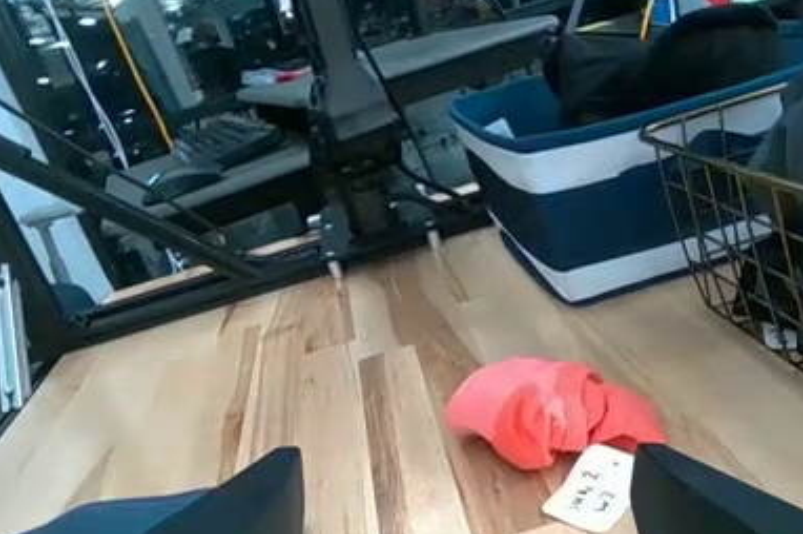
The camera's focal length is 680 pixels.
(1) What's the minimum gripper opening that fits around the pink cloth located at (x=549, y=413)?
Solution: I'd estimate 5.1 cm.
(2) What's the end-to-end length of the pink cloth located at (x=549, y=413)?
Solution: 9.4 cm end to end.
